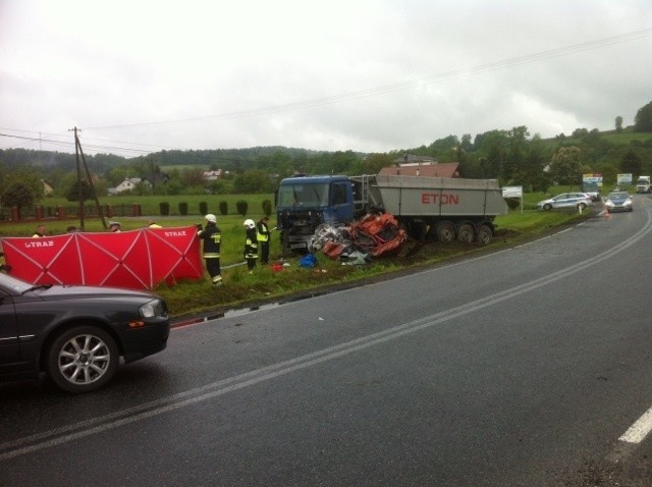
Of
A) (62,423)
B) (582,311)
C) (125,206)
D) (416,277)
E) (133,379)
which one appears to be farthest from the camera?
(125,206)

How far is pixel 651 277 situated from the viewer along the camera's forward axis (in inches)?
469

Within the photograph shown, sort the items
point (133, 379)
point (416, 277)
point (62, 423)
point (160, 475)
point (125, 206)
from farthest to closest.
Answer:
1. point (125, 206)
2. point (416, 277)
3. point (133, 379)
4. point (62, 423)
5. point (160, 475)

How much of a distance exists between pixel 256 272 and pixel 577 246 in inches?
469

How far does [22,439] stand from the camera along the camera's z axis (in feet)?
14.5

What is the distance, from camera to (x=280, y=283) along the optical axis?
12.9m

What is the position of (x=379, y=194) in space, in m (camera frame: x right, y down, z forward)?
(1.81, -1.68, 18.98)

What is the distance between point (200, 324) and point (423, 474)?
588cm

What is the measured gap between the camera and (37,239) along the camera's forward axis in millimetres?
10359

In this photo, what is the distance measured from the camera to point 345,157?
2327 inches

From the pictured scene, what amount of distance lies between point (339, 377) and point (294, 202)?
12.9 meters

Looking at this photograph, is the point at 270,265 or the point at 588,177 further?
the point at 588,177

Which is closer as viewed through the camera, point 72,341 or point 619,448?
point 619,448

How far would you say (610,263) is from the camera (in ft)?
47.8

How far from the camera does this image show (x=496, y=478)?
143 inches

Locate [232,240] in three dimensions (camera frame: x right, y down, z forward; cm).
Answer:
(-421, -11, 2527)

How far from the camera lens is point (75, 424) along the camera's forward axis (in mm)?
4727

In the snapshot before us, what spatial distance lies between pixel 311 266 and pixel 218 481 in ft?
39.3

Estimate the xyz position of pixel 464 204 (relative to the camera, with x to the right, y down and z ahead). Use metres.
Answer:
(5.29, -1.50, 21.44)

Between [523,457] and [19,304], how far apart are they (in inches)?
183

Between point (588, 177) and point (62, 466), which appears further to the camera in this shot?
point (588, 177)

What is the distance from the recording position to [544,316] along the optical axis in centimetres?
845

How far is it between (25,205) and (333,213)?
56041 millimetres
